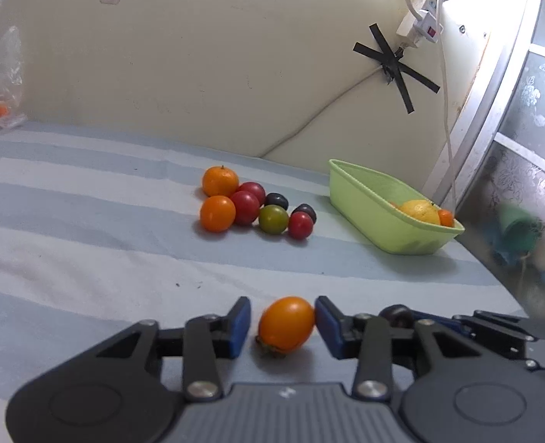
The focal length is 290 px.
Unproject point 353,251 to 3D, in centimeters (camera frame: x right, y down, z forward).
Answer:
(8.4, 3.1, 28.8)

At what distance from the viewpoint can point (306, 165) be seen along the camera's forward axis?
539 millimetres

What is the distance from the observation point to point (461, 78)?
502mm

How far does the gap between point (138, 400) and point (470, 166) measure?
74.0 cm

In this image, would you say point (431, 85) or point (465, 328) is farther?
point (431, 85)

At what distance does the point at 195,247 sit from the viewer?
0.688 feet

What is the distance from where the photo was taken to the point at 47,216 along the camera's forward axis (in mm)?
173

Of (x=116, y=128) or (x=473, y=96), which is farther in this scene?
(x=473, y=96)

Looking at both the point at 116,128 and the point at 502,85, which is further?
the point at 502,85

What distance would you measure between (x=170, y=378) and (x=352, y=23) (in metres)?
0.54

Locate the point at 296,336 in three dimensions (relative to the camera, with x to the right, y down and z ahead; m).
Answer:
(0.012, 0.058, 0.137)

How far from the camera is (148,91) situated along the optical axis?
0.39 meters

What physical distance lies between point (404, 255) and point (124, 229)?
11.84 inches

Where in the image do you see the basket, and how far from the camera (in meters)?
[376,218], 0.307 meters

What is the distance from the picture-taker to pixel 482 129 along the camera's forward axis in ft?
1.73

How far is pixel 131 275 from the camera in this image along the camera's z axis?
16.3cm

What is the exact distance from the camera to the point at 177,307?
0.15 meters

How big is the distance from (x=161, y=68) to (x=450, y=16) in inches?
23.14

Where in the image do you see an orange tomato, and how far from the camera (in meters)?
(286, 324), 0.137 meters
